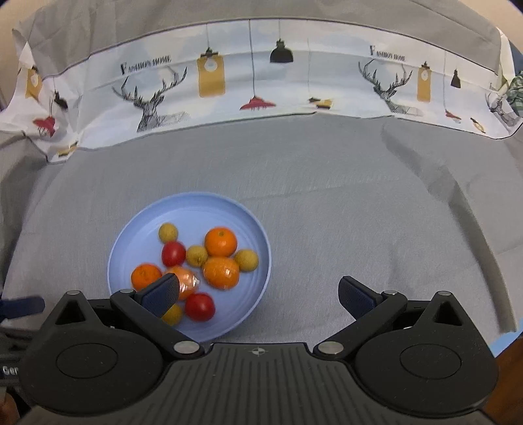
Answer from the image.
Q1. What's the distance from my viewpoint to the similar yellow fruit at x=247, y=260? Report lengths in millimetres.
A1. Around 264 mm.

Q2. Give your best guess for how wide the similar yellow fruit at x=247, y=260 is. Report lengths in millimetres.
A2. Around 27 mm.

Q3. depth of the light blue plate at x=195, y=213
Report lengths in millimetres.
A3. Around 321 mm.

Q4. From the camera, how far is the grey cloth at x=413, y=208? Report lengths in millimetres.
A4. Around 330 mm.

